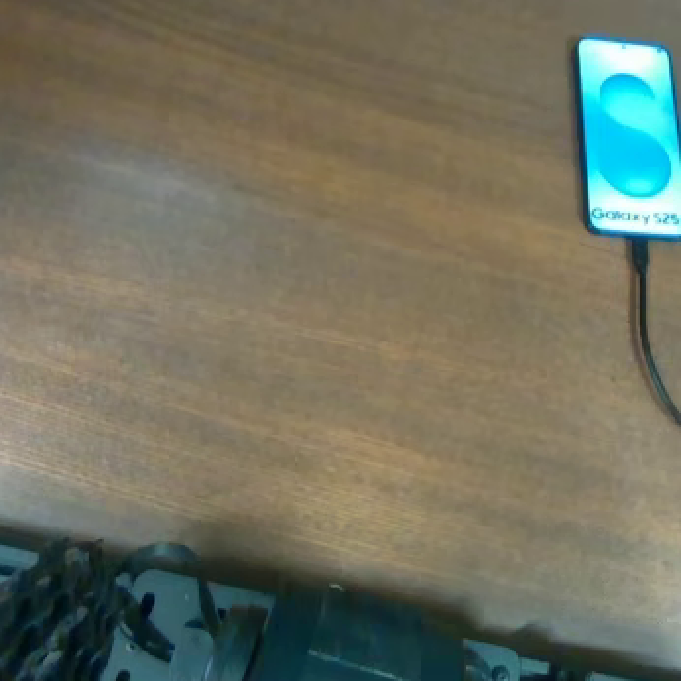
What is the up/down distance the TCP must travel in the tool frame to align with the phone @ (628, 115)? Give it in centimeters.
2.2 centimeters up
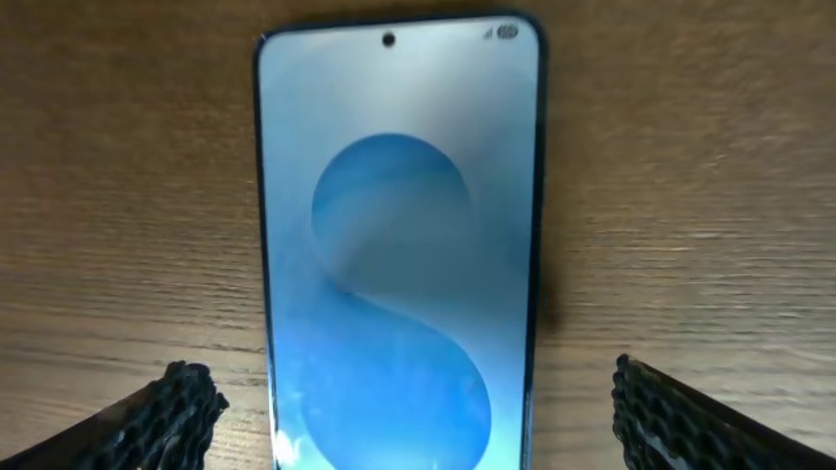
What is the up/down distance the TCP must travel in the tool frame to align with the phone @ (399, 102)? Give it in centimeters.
5.5 centimeters up
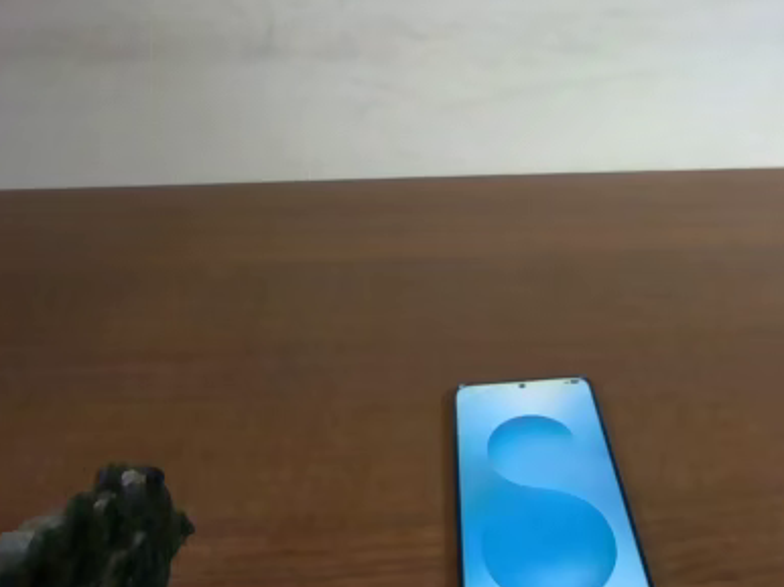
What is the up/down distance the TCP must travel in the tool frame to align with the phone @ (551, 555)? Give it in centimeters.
15.4 centimeters down
